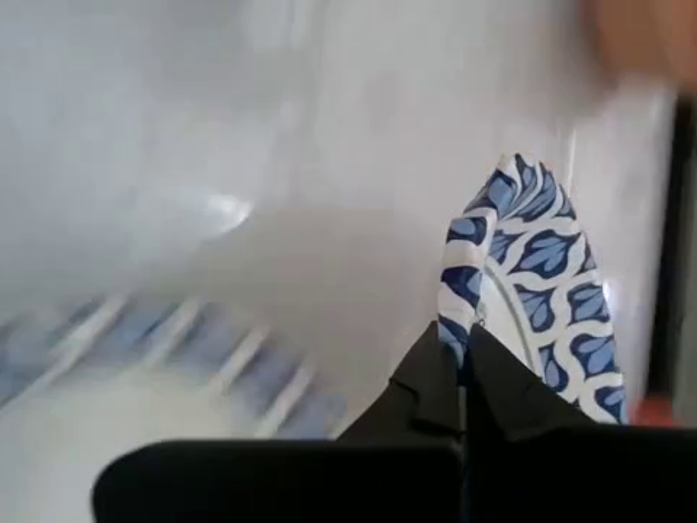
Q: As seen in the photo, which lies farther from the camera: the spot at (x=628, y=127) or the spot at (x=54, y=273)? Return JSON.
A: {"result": "spot at (x=628, y=127)"}
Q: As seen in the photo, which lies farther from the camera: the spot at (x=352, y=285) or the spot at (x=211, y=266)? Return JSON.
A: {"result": "spot at (x=352, y=285)"}
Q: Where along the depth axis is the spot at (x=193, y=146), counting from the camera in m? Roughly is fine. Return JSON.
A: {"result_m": 0.23}
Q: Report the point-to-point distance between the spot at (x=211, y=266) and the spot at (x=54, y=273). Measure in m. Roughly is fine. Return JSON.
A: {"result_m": 0.06}
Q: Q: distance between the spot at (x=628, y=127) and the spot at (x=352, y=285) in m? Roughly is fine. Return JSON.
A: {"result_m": 0.31}
